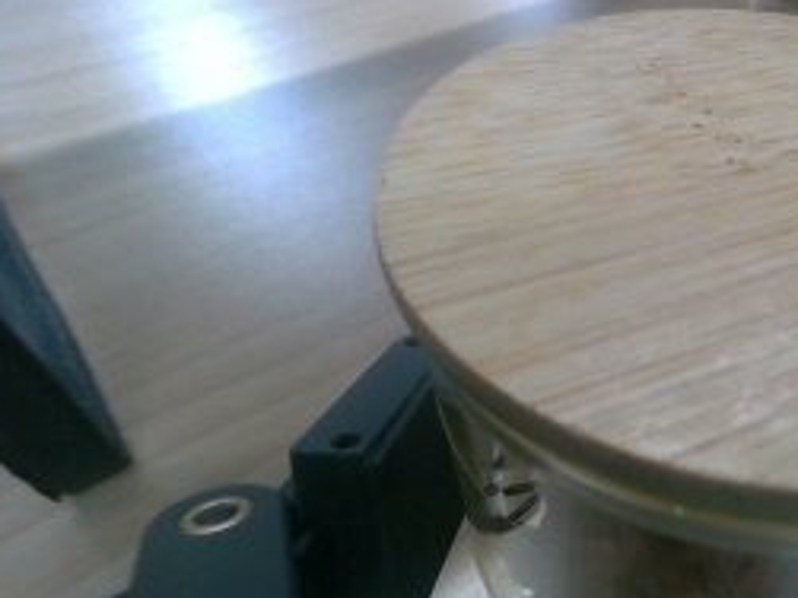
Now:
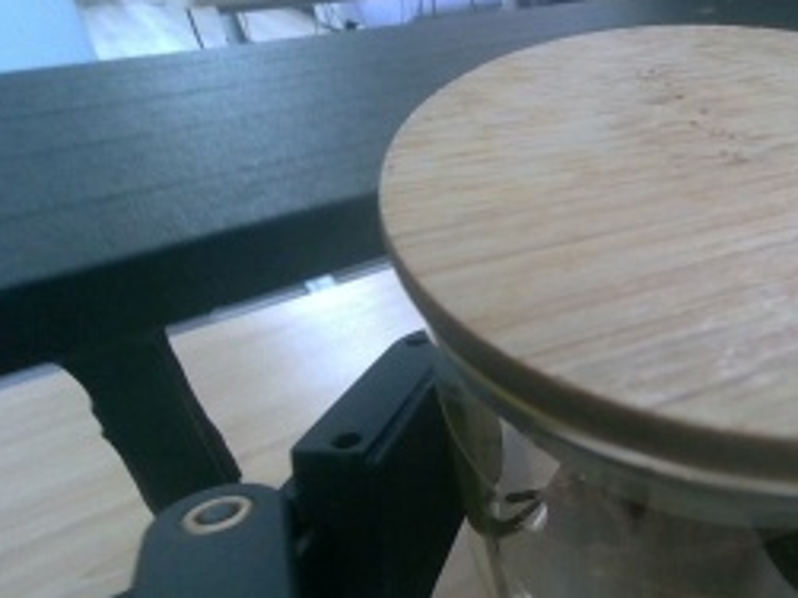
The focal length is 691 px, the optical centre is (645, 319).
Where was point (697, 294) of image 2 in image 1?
moved
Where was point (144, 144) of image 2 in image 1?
out of view
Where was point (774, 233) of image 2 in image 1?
moved
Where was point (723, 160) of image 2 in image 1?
moved
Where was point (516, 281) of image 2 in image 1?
moved
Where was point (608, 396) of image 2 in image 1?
moved
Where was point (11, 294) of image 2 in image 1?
out of view
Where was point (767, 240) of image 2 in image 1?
moved
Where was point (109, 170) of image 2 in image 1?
out of view
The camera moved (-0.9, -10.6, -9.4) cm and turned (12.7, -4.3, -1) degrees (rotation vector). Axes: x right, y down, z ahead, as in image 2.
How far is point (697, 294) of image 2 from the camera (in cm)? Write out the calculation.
In image 1: it moved, so can't triangulate
Depth ≈ 5.9 cm
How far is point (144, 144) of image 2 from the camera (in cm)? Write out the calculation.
In image 1: out of view, so can't triangulate
Depth ≈ 17.5 cm
